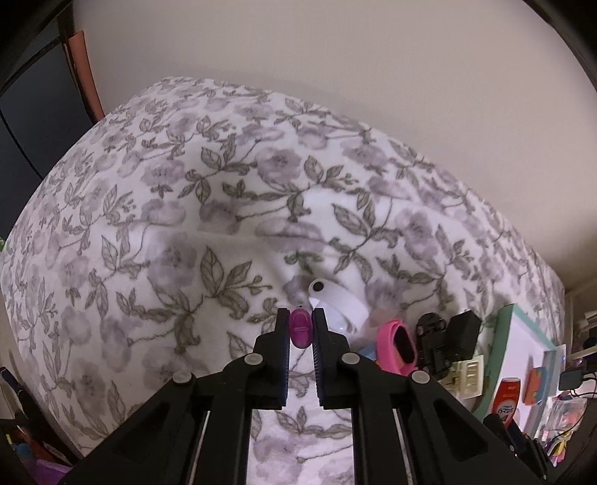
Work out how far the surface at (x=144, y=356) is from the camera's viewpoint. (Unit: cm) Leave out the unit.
17.7
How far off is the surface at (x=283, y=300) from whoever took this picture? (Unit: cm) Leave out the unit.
22.1
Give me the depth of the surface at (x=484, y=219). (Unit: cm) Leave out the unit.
30.4
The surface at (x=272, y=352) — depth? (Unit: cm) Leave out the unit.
8.2
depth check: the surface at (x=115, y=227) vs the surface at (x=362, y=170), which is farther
surface at (x=362, y=170)
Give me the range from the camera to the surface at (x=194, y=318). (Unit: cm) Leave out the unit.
20.2
